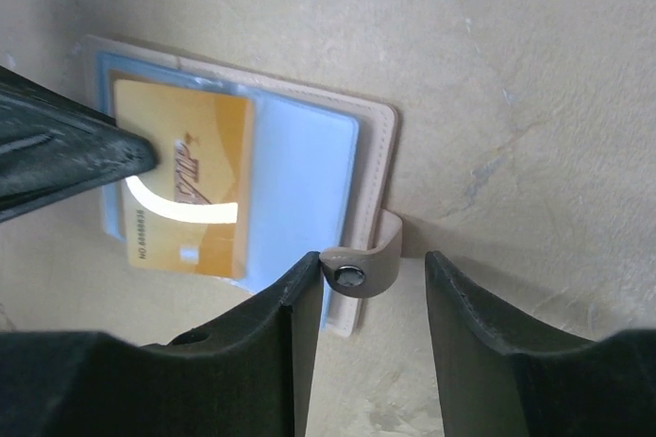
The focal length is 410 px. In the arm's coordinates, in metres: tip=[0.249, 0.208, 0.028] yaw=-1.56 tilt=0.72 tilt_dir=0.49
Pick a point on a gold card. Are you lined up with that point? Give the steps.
Gold card: pixel (185, 201)
Spot straight below the gripper: (373, 259)
Gap right in the picture ≈ -0.094 m
Gap up in the picture ≈ 0.012 m
Picture right, in the arm's axes = (cos(yaw), sin(yaw)) = (cos(-1.56), sin(-1.56)) = (0.011, -1.000)
Picture up, in the arm's axes = (-sin(yaw), cos(yaw)) = (1.000, 0.011)
Move = gap right × picture right + gap up × picture up = -0.094 × (0.011, -1.000) + 0.012 × (1.000, 0.011) = (0.011, 0.094) m
Target = tip + move = (0.249, 0.208) + (0.011, 0.094) = (0.260, 0.302) m
Length of the move = √(0.011² + 0.094²) = 0.095 m
Lined up (within 0.02 m)? 0.095 ≥ 0.02, so no
